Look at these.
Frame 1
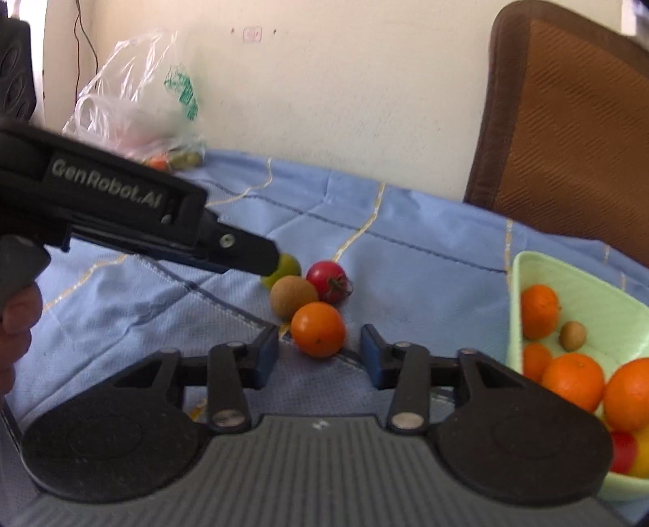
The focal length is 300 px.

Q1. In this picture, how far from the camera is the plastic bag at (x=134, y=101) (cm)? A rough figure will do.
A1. 35cm

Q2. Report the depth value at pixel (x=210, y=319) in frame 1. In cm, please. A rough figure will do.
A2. 18cm

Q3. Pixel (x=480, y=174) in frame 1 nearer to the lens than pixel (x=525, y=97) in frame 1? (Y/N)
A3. N

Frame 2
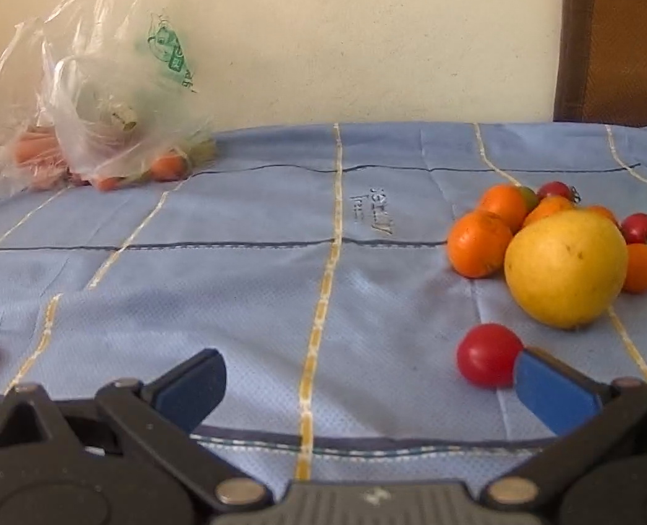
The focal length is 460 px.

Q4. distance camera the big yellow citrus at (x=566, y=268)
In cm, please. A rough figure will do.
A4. 18cm

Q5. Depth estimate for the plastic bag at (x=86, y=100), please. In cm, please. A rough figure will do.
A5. 37cm

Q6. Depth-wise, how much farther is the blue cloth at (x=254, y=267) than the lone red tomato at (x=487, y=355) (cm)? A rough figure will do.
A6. 10cm

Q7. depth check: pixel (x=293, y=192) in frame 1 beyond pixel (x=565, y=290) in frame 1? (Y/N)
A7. Y

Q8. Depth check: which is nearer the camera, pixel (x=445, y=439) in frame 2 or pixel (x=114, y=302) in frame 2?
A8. pixel (x=445, y=439) in frame 2

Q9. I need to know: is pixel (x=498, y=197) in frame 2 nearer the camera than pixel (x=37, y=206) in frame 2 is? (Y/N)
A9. Y

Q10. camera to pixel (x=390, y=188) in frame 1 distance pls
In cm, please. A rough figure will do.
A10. 35cm

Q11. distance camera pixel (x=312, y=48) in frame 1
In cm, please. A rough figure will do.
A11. 32cm

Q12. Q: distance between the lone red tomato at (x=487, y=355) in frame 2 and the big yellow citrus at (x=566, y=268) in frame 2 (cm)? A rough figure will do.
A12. 5cm

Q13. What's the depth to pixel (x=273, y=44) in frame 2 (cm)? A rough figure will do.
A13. 47cm

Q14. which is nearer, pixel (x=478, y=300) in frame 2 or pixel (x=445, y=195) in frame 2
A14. pixel (x=478, y=300) in frame 2

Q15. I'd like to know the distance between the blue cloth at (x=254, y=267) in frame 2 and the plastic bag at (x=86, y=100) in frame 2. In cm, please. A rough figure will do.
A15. 25cm

